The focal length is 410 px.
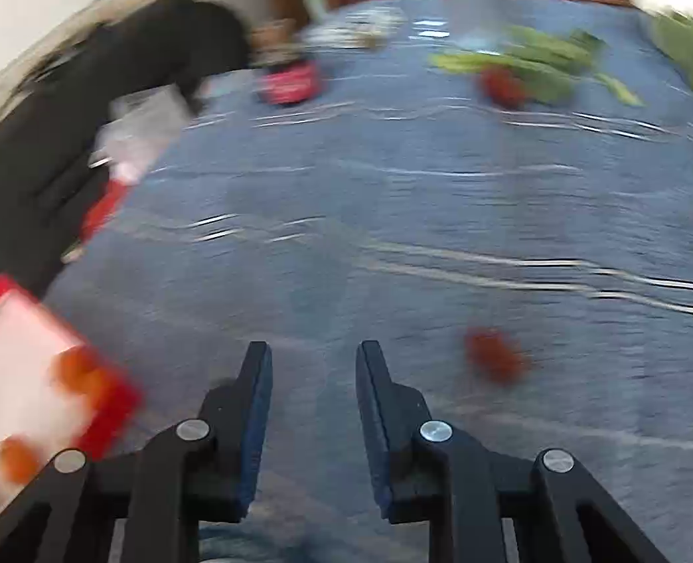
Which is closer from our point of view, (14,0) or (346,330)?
(346,330)

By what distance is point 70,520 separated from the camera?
49mm

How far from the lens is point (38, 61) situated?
0.861m

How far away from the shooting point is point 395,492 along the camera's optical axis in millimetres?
70

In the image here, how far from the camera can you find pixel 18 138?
2.537ft

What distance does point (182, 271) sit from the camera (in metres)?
0.290

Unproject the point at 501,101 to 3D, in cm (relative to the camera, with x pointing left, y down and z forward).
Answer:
(-13.1, -14.5, 29.7)

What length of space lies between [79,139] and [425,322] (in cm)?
108.2

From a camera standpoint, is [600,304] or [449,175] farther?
[449,175]

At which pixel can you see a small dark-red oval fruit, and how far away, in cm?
(494, 355), 18.5 cm

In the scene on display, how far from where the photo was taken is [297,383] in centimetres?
20.9

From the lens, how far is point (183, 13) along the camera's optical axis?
0.992 m

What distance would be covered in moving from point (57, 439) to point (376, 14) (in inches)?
23.70

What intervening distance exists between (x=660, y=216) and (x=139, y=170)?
2.629 feet

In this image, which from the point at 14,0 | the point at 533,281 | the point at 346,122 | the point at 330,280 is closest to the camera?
the point at 533,281

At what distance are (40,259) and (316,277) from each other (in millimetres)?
973

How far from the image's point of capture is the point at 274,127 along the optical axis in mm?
380

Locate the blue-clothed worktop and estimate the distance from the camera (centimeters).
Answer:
(546, 226), 22.0 centimeters

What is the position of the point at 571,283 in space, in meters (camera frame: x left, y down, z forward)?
(-0.121, 0.003, 0.195)
